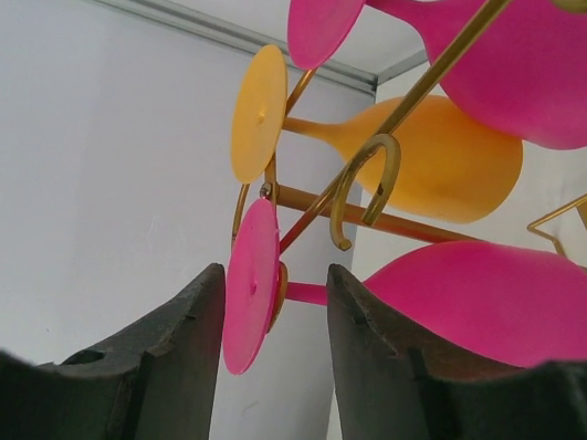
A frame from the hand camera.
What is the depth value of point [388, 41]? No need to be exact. 0.67 metres from the camera.
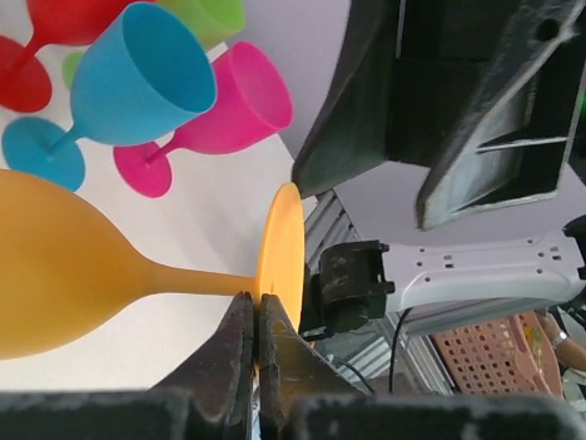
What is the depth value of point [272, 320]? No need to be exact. 0.12 metres from the camera.
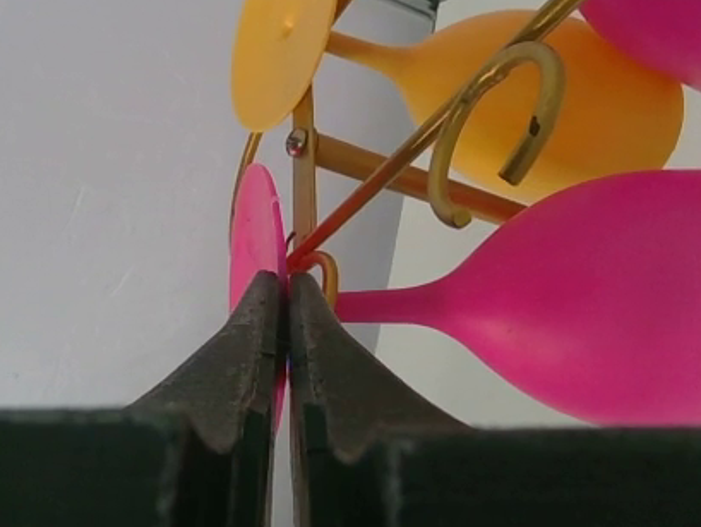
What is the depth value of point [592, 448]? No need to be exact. 0.04 metres from the camera.
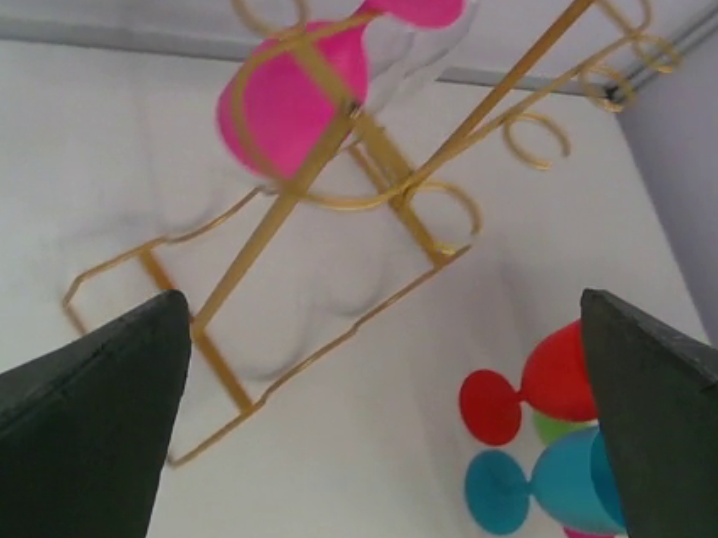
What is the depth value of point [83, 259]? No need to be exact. 0.54 metres from the camera.
